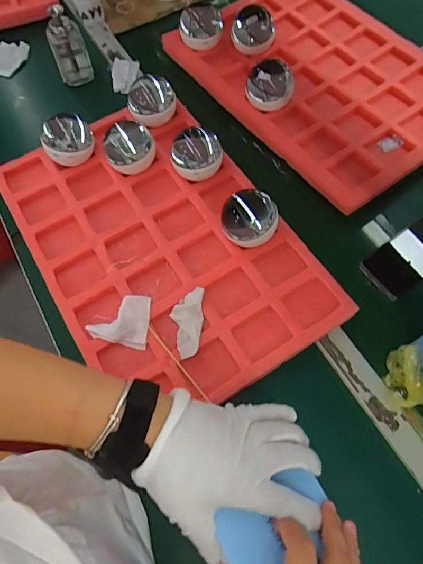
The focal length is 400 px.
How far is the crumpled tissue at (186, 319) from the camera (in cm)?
51.2
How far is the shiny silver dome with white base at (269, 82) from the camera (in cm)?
65.1
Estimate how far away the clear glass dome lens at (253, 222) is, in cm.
53.7
